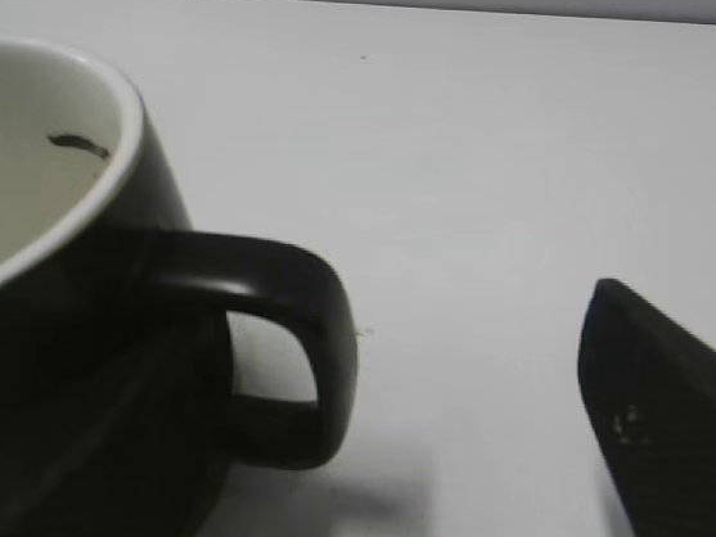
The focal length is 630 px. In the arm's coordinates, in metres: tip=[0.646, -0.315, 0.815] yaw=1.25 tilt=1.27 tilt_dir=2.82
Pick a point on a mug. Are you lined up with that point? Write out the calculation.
Mug: at (77, 307)
Spot straight below the gripper: (403, 462)
Offset right in the image ≈ -0.046 m
Offset up in the image ≈ -0.016 m (measured in the arm's xy plane; from this camera angle, the point appears above the landing spot)
Image right, in the arm's axes = (cos(yaw), sin(yaw)) = (cos(1.25), sin(1.25)) = (0.315, 0.949)
Image up, in the arm's axes = (-sin(yaw), cos(yaw)) = (-0.949, 0.315)
Move = offset right × image right + offset up × image up = -0.046 × (0.315, 0.949) + (-0.016) × (-0.949, 0.315) = (0.001, -0.049) m
New position = tip + move = (0.646, -0.315) + (0.001, -0.049) = (0.647, -0.364) m
Length of the move = √(0.001² + (-0.049)²) = 0.049 m
Lined up (within 0.02 m)? 0.049 ≥ 0.02, so no
